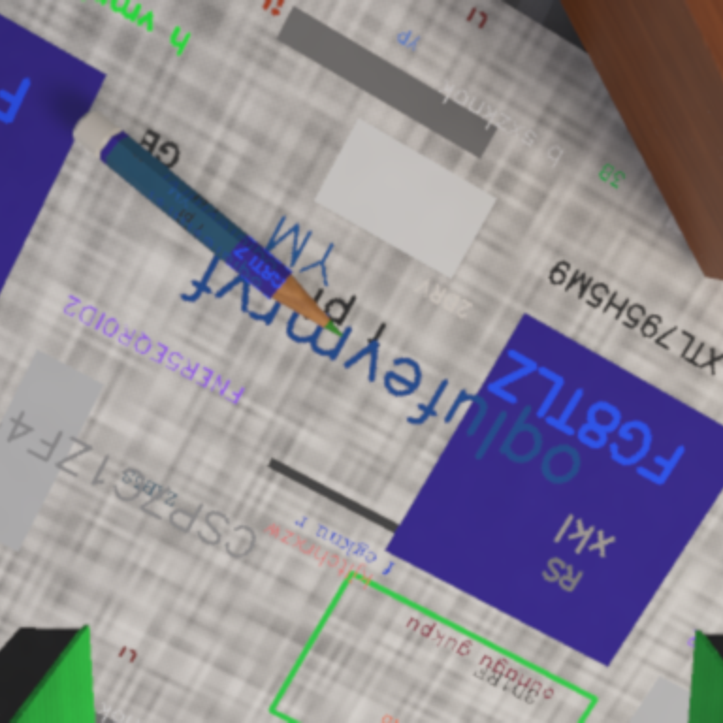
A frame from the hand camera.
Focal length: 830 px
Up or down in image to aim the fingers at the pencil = up
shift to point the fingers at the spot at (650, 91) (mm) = right by 61; up by 95
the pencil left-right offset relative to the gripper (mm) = left by 53
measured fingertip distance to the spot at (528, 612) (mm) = 144
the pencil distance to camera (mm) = 222
